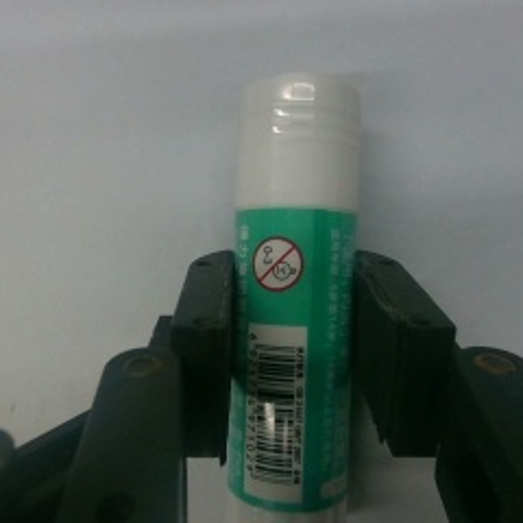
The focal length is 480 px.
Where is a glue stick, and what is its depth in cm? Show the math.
Location: (297, 192)
Edges: (239, 297), (350, 300)
Size in the image = √((350 − 239)² + (300 − 297)²) = 111 px
Real size ≈ 1.8 cm
Distance = focal length × real size ÷ size in the image = 480 × 1.8 ÷ 111 = 7.8 cm
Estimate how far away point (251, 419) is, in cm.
7.6
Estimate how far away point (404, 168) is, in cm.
10.7
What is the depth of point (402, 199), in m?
0.107
